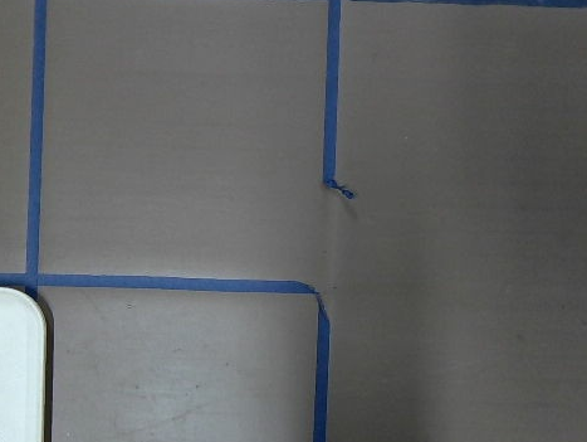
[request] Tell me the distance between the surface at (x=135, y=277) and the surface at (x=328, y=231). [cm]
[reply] ~16.2 centimeters
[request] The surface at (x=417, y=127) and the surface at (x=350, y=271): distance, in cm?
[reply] ~12.8 centimeters
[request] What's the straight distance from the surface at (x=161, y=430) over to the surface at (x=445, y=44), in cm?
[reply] ~38.8 centimeters
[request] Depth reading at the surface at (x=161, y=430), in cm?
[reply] ~46.4 centimeters
